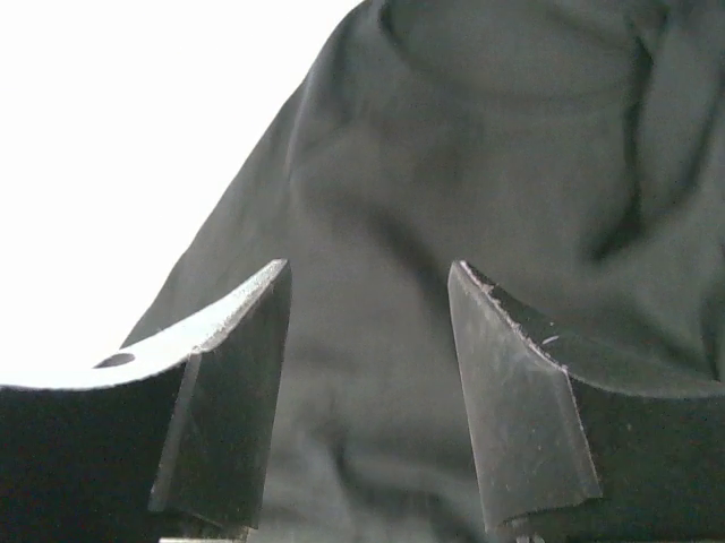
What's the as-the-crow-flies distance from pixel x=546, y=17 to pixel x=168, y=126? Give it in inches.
9.2 in
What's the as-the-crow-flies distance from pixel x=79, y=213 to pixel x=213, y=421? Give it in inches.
11.9 in
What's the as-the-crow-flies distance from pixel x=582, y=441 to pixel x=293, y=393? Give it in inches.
9.0 in
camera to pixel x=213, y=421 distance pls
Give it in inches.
3.3 in
